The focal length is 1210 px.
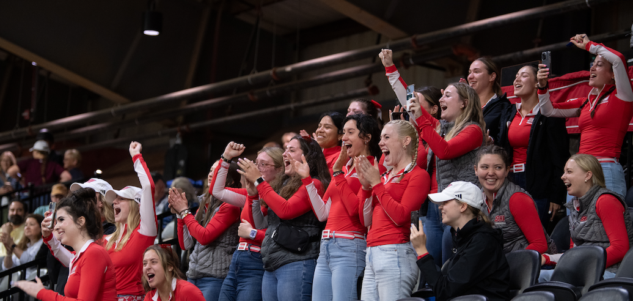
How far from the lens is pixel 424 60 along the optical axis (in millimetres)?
17172

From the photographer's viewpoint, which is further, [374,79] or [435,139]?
[374,79]

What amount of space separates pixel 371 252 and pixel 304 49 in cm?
2012

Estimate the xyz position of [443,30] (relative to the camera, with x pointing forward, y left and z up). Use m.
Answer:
(15.09, -1.58, 1.50)

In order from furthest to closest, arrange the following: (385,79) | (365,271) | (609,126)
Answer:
(385,79)
(609,126)
(365,271)

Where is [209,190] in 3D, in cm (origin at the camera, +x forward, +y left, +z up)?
(842, 75, -28)

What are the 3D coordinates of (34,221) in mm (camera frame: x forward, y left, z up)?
(11922, 2785, -703)

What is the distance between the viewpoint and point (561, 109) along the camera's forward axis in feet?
26.1

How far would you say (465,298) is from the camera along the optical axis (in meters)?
5.17

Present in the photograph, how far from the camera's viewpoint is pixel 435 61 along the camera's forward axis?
1830 cm

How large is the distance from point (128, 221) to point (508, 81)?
3.90 m

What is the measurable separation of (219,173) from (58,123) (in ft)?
52.1

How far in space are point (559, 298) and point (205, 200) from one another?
3845mm

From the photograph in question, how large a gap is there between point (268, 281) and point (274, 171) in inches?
41.6

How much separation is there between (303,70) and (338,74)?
1.55m

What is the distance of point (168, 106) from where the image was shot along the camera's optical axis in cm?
2352

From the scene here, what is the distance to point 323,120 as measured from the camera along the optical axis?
28.3ft

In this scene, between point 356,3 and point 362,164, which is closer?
point 362,164

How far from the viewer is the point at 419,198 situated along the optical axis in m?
6.37

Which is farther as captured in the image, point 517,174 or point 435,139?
point 517,174

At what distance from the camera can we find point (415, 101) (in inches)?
277

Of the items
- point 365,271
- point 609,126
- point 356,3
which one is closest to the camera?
point 365,271

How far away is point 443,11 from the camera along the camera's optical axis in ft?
55.7
